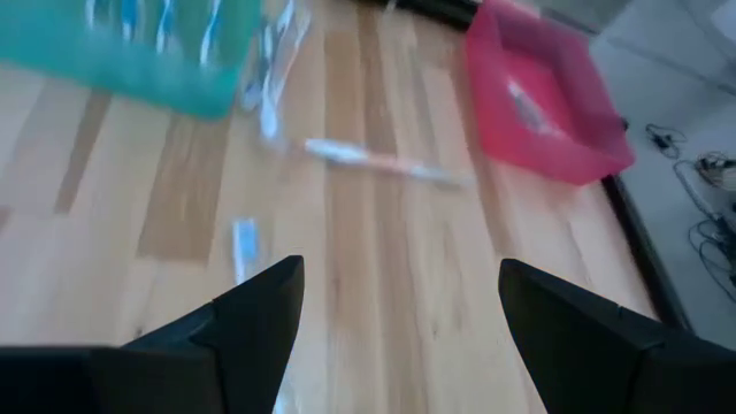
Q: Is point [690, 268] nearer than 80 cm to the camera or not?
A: No
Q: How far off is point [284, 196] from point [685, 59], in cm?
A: ~488.5 cm
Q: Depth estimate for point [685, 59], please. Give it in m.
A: Its depth is about 3.675 m.
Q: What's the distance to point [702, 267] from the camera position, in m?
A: I'd estimate 2.113 m.
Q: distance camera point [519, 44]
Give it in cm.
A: I'd estimate 58.0 cm.
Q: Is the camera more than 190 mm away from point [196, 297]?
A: Yes
